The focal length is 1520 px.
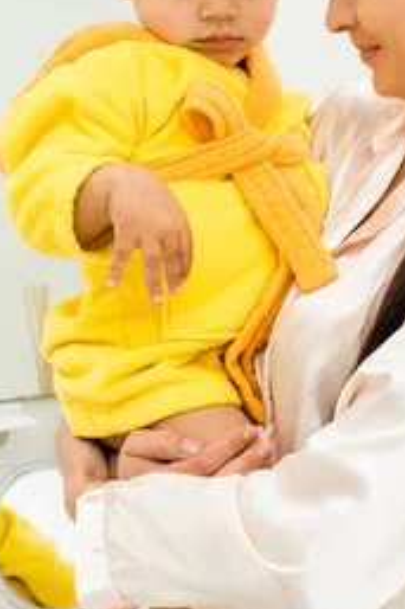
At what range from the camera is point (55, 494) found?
1.88 meters

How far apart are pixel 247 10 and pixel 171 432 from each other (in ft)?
1.16

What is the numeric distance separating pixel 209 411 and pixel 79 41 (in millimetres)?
335

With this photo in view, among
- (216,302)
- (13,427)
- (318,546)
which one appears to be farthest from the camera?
(13,427)

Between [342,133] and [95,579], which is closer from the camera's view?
[95,579]

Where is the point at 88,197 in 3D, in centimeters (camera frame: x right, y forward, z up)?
(-9, 115, 8)

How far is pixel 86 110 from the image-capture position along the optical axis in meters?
1.20

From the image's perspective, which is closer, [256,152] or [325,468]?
[325,468]

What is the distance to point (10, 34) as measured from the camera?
6.27 feet

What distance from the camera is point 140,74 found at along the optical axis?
1.23 metres

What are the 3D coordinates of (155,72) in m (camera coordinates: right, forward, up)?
(-0.04, 1.23, 0.19)

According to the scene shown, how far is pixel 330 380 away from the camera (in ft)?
3.75

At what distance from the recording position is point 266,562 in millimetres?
1003

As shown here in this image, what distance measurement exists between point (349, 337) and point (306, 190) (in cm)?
16

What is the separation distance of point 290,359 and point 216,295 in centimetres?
9

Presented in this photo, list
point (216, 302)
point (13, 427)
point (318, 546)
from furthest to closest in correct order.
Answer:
point (13, 427) → point (216, 302) → point (318, 546)

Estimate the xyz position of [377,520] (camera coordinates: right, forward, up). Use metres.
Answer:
(0.11, 0.98, -0.14)

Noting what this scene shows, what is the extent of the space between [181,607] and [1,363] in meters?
0.87

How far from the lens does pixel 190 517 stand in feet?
3.41

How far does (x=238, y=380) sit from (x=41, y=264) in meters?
0.80

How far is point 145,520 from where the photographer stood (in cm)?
106

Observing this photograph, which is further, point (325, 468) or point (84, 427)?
point (84, 427)

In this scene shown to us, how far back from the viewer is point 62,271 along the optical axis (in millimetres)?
1989
